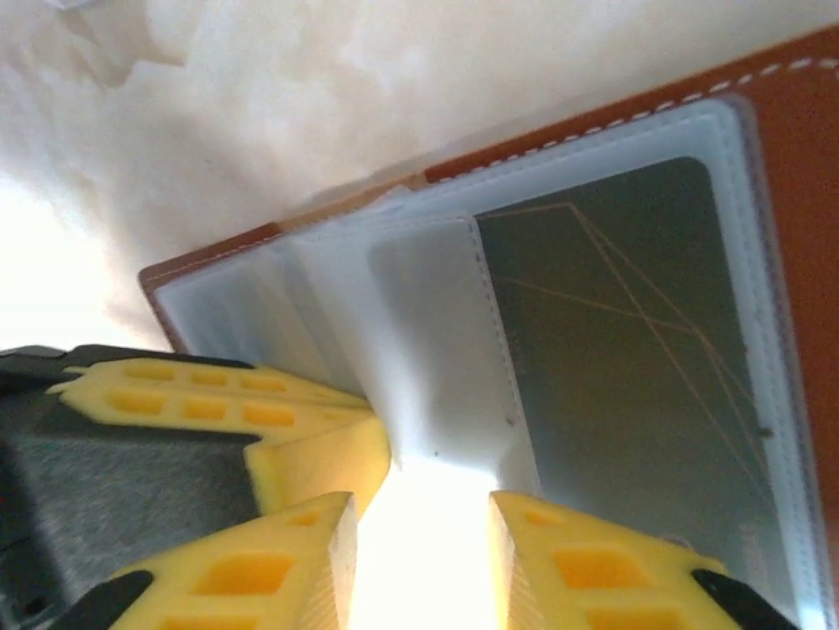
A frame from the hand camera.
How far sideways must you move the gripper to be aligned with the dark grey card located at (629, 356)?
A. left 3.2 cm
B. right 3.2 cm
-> B
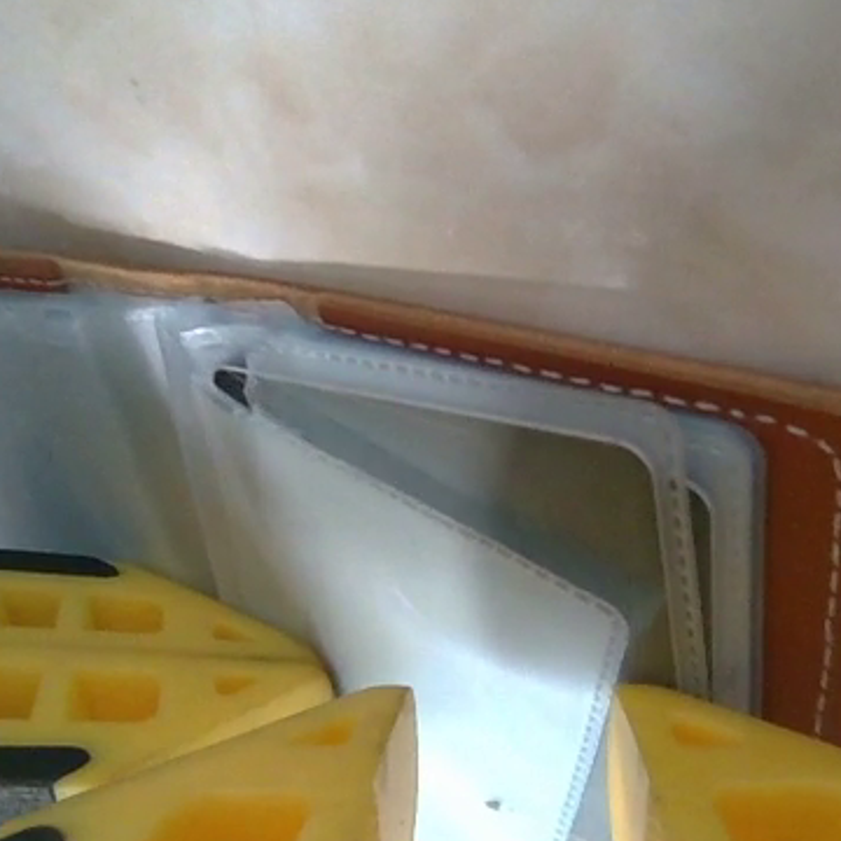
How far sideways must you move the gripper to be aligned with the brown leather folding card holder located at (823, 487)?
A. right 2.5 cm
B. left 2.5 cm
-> A
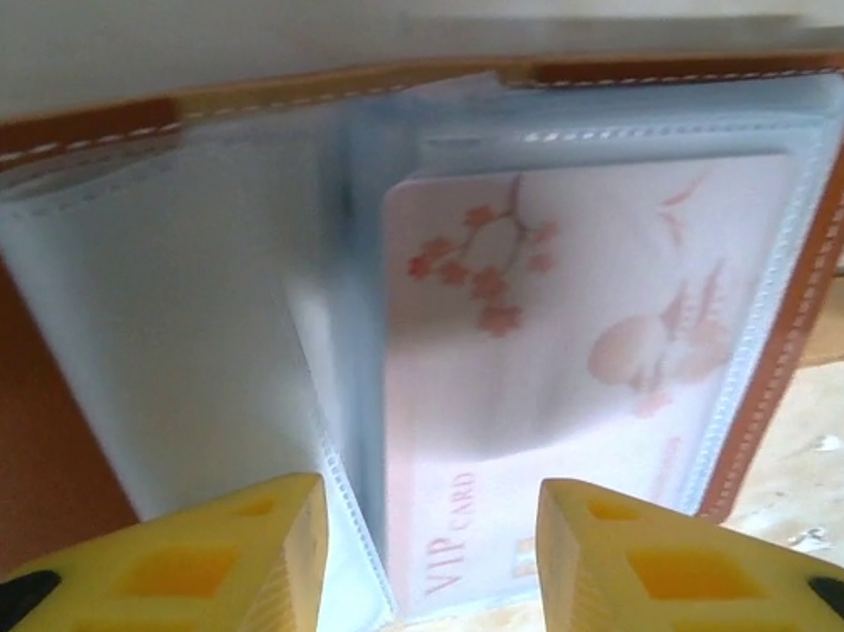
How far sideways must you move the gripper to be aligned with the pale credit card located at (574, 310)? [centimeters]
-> Right 1.9 cm
